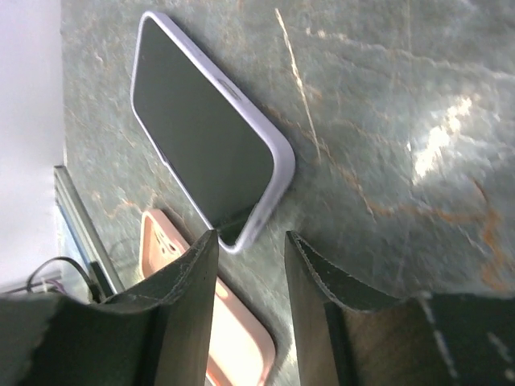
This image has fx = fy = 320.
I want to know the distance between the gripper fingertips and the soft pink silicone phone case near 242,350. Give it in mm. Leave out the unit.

97

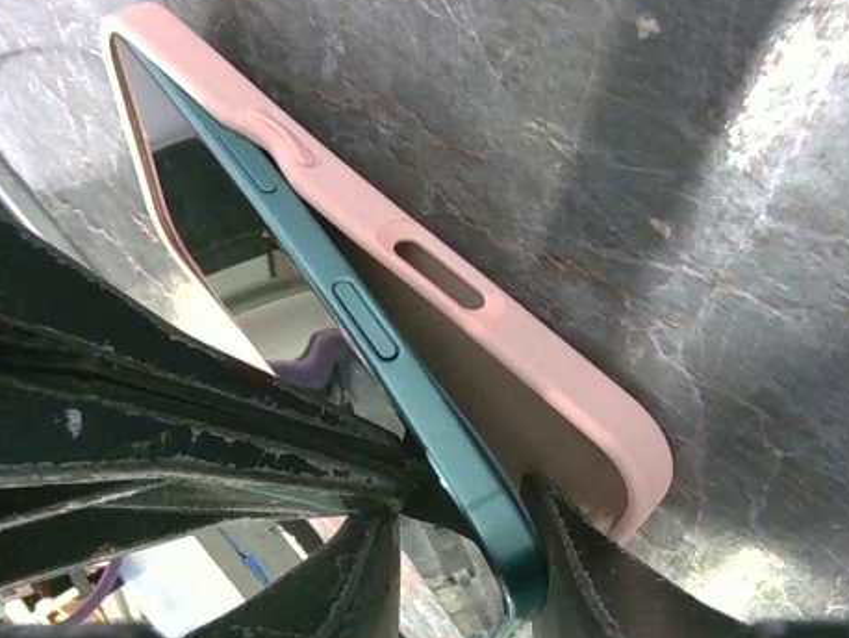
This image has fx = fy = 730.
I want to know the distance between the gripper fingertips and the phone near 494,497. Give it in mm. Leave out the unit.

41

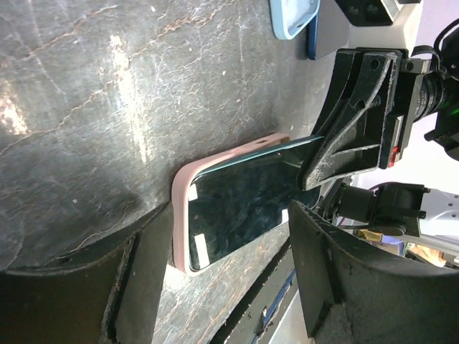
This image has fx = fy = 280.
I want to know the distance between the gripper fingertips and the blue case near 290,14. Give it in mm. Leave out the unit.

181

